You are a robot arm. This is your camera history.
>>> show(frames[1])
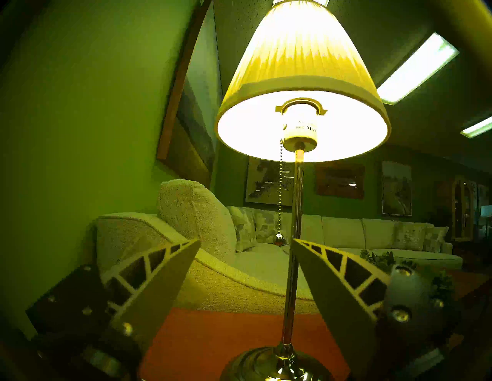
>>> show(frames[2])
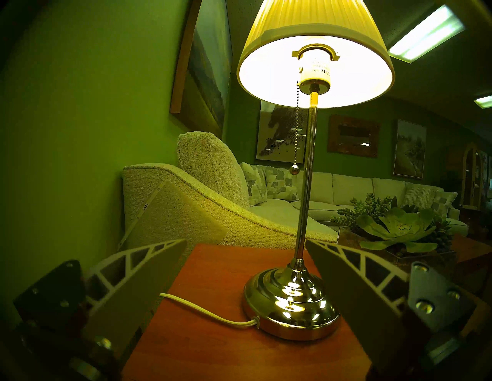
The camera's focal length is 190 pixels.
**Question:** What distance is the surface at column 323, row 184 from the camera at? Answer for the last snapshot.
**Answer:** Roughly 103.2 inches

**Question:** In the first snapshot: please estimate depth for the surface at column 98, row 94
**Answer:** Roughly 16.5 inches

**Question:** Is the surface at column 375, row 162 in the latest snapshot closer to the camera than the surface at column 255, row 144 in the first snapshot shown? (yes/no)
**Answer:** No

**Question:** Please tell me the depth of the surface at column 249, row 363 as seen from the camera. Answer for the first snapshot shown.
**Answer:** Roughly 8.1 inches

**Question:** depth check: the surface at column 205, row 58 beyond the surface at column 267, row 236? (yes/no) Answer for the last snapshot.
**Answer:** Yes

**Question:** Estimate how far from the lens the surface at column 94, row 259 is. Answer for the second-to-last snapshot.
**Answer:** Roughly 18.3 inches

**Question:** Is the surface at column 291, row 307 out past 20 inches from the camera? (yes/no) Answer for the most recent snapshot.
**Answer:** No

